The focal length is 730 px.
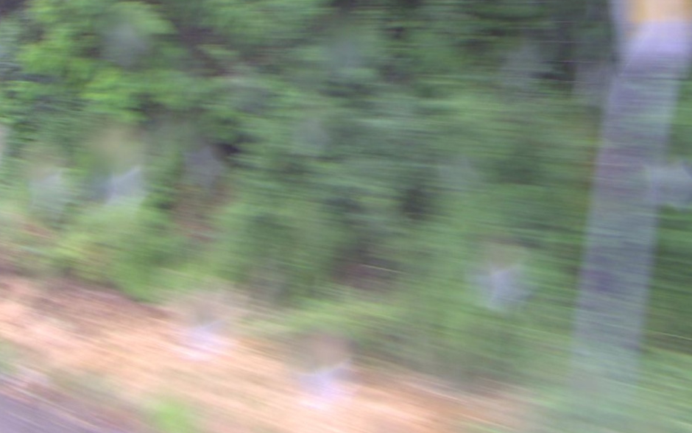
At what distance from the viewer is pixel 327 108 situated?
6245mm

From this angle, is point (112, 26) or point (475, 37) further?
point (112, 26)

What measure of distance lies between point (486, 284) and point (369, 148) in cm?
181

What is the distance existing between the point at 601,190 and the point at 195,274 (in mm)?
3985

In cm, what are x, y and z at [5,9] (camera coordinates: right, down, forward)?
(-635, -371, 1291)

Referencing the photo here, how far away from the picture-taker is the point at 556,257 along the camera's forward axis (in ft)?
17.7

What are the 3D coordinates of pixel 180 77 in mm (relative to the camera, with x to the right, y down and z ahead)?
(-1751, -1413, 7524)

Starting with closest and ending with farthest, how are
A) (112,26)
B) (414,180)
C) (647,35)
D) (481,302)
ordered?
1. (647,35)
2. (481,302)
3. (414,180)
4. (112,26)

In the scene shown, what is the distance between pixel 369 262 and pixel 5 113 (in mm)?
5979

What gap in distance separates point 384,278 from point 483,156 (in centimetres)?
142

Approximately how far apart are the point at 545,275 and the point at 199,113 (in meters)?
4.24

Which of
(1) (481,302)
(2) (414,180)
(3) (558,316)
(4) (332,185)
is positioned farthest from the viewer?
(4) (332,185)

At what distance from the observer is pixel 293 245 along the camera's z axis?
6.11 meters

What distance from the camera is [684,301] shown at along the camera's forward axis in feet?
16.7

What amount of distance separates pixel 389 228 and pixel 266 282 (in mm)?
1318

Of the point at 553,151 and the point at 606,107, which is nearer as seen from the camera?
the point at 553,151

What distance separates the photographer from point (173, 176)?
7.49 metres

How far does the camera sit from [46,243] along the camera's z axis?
6588 mm

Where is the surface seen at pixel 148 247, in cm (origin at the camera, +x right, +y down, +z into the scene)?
(-173, 26, 621)

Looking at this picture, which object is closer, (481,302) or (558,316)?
(481,302)

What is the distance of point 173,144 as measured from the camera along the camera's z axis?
7.99 m

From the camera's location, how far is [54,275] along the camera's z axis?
6.12 meters

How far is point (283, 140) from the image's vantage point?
6095 mm
